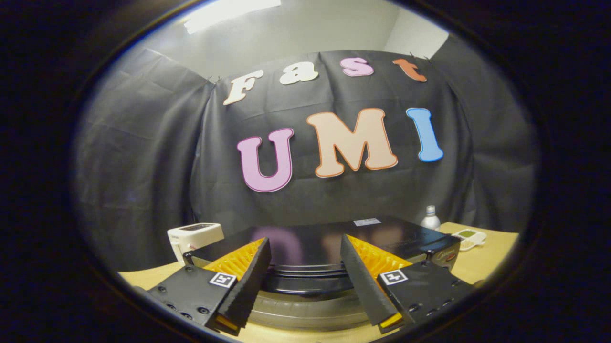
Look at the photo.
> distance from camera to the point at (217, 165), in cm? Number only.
70.7
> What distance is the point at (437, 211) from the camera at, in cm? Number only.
51.2
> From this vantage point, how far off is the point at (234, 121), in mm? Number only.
735
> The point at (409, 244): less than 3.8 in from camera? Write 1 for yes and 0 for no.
0
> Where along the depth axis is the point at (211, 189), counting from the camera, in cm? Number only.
69.3
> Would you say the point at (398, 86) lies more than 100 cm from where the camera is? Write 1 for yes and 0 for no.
0
